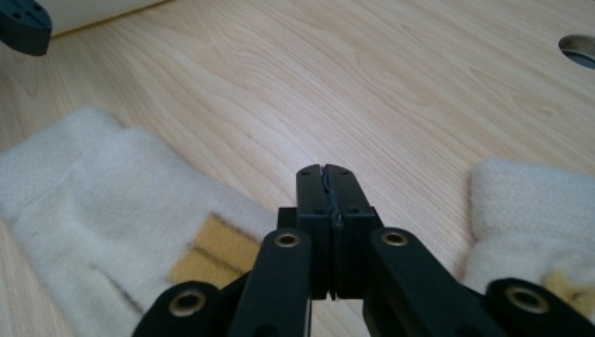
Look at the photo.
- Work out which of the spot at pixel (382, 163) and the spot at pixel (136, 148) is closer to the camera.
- The spot at pixel (136, 148).
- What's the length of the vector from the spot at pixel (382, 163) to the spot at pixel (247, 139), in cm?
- 9.0 centimetres.
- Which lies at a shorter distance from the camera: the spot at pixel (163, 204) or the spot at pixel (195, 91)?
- The spot at pixel (163, 204).
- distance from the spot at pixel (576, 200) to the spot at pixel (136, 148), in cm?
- 24.0 centimetres.
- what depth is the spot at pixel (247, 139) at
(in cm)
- 20.6 centimetres.
